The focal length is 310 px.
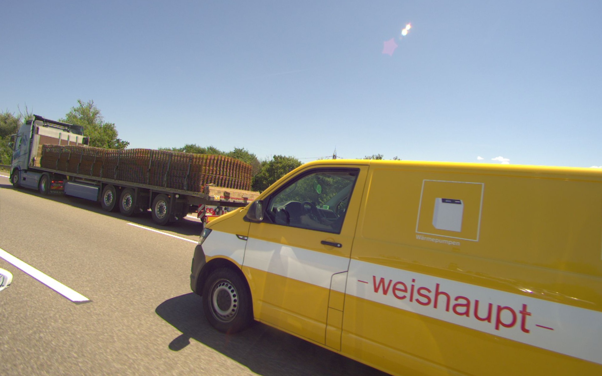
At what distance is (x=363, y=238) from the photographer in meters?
2.48

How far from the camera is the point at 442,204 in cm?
252

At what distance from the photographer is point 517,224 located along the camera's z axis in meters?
2.08

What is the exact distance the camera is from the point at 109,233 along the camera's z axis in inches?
312

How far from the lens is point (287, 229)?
3.23 meters

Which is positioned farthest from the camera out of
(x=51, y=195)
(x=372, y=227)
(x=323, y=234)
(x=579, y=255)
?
(x=51, y=195)

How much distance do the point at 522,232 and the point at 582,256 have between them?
1.05ft

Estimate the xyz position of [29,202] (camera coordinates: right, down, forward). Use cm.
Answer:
(-1047, 23, 1188)

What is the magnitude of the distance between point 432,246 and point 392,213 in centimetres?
161

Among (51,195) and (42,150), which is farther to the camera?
(42,150)

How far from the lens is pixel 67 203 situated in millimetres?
13314

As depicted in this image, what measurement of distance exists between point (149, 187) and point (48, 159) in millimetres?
9432

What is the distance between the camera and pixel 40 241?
612 centimetres

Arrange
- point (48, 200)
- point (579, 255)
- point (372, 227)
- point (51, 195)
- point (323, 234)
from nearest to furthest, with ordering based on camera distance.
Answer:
point (579, 255), point (323, 234), point (372, 227), point (48, 200), point (51, 195)

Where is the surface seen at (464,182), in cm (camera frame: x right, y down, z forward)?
(120, -10, 230)

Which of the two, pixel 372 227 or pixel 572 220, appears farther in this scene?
pixel 372 227

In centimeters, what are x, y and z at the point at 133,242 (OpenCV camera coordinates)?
(-391, 102, 717)

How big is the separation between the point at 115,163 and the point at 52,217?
3.29 m

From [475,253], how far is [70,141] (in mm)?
20295

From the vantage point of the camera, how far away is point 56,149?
14725 mm

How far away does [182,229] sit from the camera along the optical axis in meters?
9.71

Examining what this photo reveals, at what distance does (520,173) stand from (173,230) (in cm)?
946

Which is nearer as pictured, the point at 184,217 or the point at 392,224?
the point at 392,224
